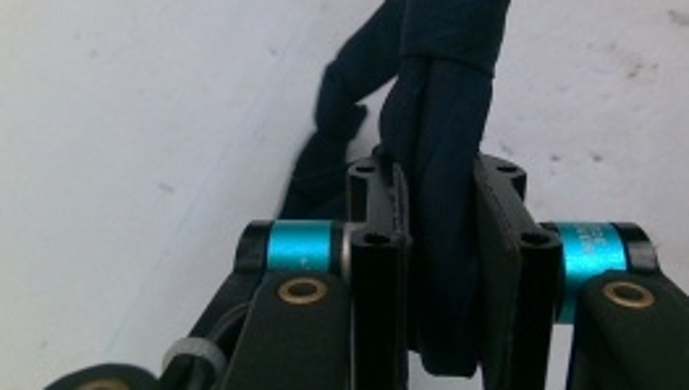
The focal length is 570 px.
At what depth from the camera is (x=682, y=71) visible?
199 mm

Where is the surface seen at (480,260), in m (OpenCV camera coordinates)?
(0.020, 0.010, 0.084)

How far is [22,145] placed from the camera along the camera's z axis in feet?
0.694

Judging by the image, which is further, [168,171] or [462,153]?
[168,171]

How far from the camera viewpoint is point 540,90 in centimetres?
20.1

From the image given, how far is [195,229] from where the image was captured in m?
0.191

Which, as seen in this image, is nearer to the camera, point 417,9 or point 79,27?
point 417,9

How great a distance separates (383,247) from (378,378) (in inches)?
0.82

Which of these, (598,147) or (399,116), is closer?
(399,116)

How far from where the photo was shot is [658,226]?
17.6 cm

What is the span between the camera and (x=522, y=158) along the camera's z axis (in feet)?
0.623

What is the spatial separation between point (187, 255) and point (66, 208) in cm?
4.8

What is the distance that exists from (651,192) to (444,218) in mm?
129

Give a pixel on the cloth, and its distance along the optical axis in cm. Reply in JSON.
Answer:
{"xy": [451, 19], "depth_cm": 8.1}

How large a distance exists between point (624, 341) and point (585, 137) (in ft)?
0.486

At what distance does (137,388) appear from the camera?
0.196 feet

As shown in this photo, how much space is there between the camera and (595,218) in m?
0.179

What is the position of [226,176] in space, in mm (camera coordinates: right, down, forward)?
(-40, -6, 198)
